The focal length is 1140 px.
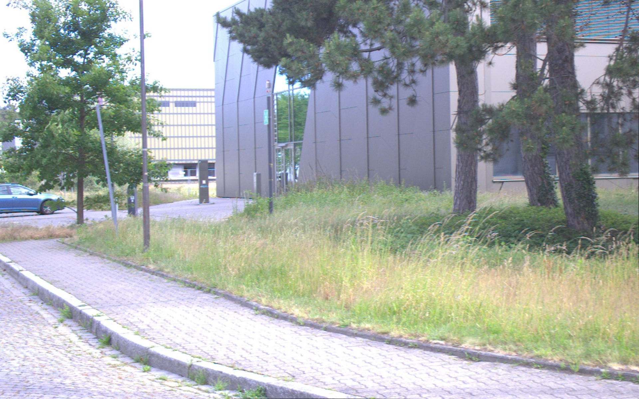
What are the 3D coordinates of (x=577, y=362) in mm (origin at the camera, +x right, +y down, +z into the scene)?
(1939, 1240, 8502)

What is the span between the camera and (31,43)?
101 ft

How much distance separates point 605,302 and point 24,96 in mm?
22572

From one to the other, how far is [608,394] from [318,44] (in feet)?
40.8

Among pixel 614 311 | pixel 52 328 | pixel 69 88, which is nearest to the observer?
pixel 614 311

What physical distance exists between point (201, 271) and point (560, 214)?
456 inches

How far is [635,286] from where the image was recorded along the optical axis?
36.4 feet

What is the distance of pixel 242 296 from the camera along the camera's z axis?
12.9 metres

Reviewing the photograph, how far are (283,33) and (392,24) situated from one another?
10.4 ft

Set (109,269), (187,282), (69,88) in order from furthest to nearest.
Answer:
(69,88)
(109,269)
(187,282)

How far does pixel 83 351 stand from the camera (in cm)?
1082

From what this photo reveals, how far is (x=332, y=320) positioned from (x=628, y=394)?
3649 mm

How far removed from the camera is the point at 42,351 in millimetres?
10630

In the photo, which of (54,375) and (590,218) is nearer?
(54,375)

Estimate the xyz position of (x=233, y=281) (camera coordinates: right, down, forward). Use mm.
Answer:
(-1017, 1040, 13883)

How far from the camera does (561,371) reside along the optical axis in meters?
8.44

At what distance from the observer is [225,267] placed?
15.3m

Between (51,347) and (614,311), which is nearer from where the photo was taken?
(614,311)

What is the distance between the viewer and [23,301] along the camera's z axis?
596 inches

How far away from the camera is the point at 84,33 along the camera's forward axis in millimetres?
30335

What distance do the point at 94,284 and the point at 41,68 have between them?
46.9 feet

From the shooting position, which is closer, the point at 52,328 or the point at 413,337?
the point at 413,337

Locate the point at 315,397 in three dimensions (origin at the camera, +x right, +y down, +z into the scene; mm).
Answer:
(-15, 1412, 8035)
